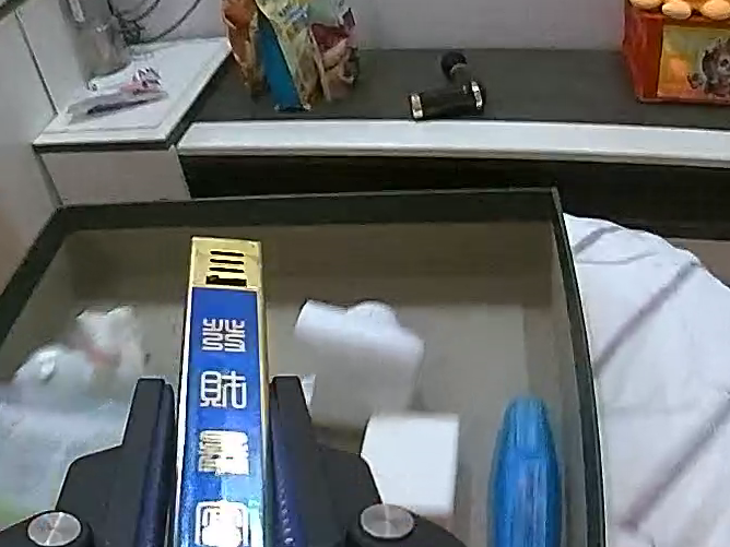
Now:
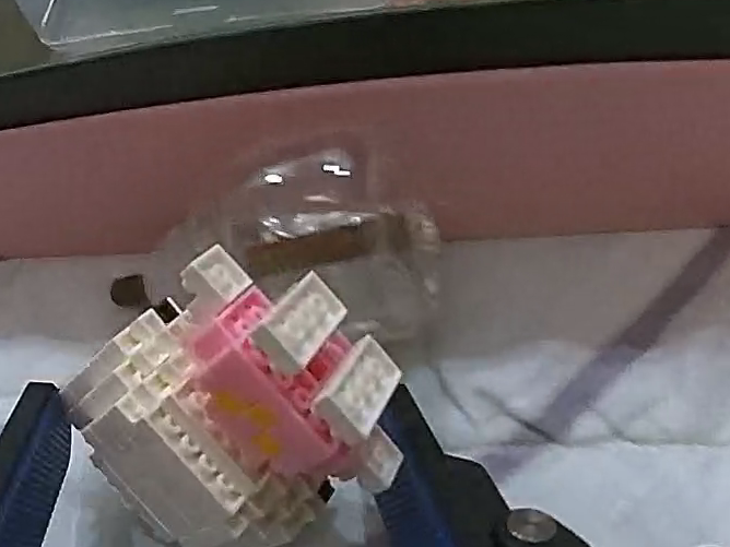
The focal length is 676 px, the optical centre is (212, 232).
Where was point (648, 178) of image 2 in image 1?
out of view
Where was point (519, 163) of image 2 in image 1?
out of view
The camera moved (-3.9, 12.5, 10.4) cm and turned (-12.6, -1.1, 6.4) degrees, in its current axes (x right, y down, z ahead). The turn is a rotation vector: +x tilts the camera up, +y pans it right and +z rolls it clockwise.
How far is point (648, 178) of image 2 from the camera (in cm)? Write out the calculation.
Same point in image 1: out of view, so can't triangulate
Depth ~ 11.2 cm
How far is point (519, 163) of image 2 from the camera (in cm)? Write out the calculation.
Same point in image 1: out of view, so can't triangulate
Depth ~ 11.8 cm
